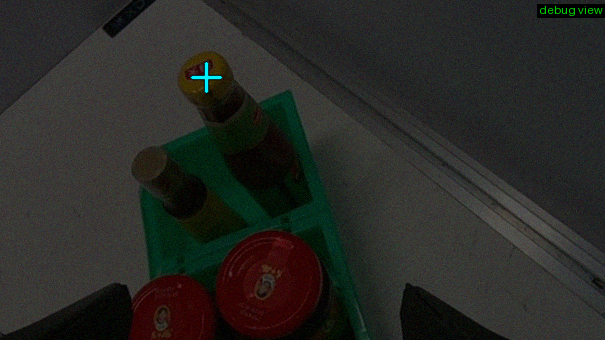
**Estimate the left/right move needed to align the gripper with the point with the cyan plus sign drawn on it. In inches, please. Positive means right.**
-1.7

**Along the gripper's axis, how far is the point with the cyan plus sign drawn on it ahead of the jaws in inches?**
7.3

